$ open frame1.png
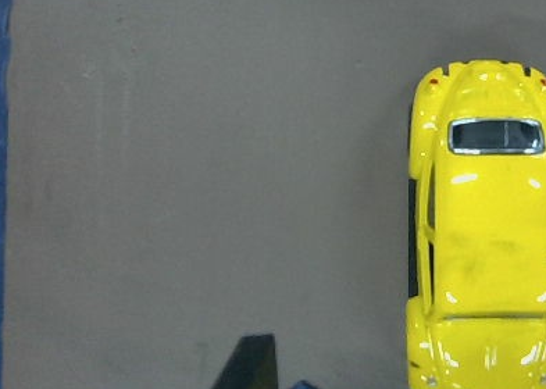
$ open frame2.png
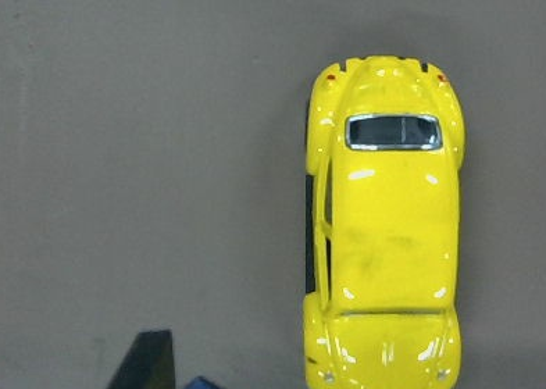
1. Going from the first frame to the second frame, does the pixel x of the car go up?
no
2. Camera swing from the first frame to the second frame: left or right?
right
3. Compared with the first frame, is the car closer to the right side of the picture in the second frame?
no
